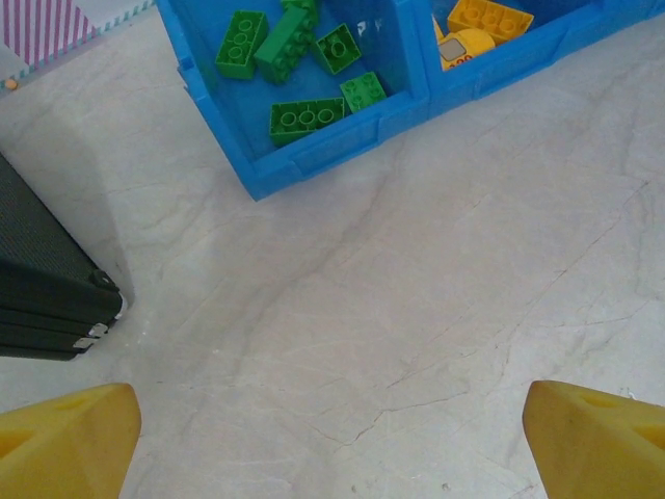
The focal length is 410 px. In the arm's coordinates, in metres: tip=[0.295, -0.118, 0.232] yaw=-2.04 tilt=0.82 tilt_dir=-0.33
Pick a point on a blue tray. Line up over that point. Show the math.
Blue tray: pixel (393, 30)
Going straight down, the gripper lands at: (371, 404)
Gap right in the picture ~ 0.030 m
Gap up in the picture ~ 0.236 m
Picture right, in the arm's axes = (cos(yaw), sin(yaw)) = (cos(-2.04), sin(-2.04)) = (-0.452, -0.892)
Picture up, in the arm's axes = (-sin(yaw), cos(yaw)) = (0.892, -0.452)
Move = gap right * picture right + gap up * picture up = 0.030 * (-0.452, -0.892) + 0.236 * (0.892, -0.452) = (0.197, -0.133) m
New position = tip + move = (0.295, -0.118) + (0.197, -0.133) = (0.492, -0.251) m
Distance to move = sqrt(0.197**2 + (-0.133)**2) = 0.238 m
Already lined up (within 0.02 m)? 0.238 >= 0.02, so no
